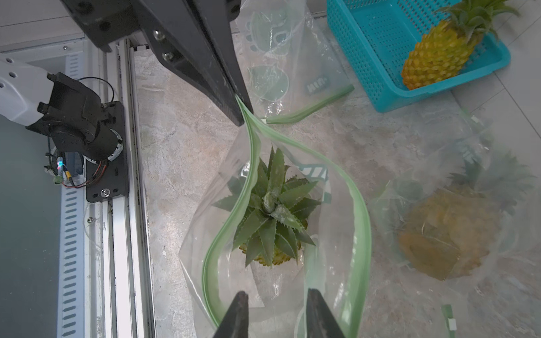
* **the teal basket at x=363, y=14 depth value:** 0.594 m
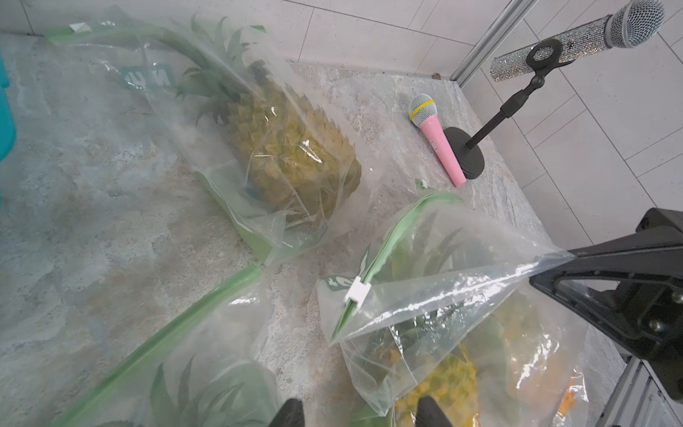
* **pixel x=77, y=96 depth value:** 0.323 m
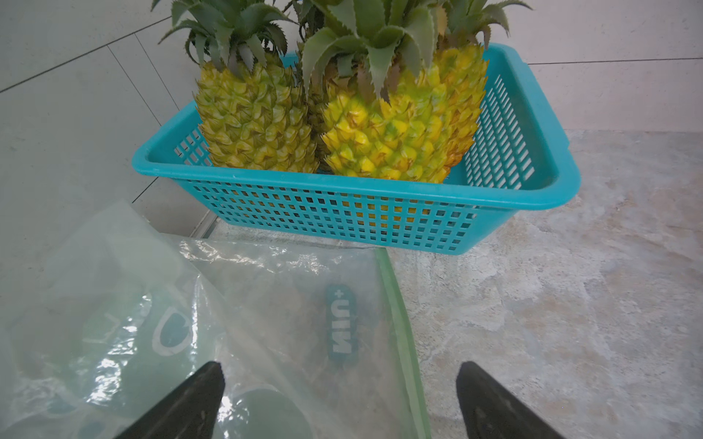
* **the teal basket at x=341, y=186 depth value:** 0.164 m
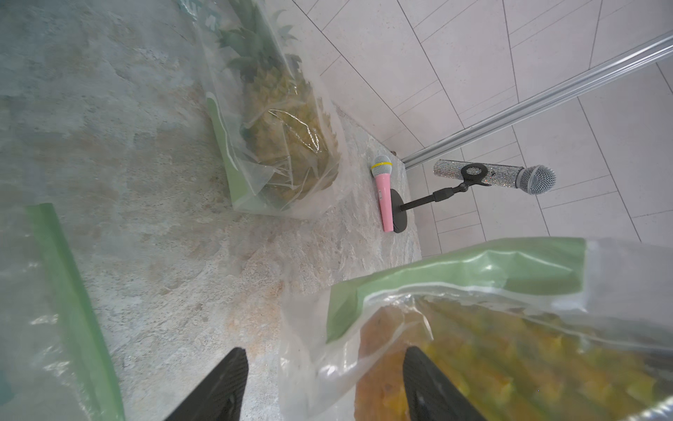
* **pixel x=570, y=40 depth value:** 0.470 m
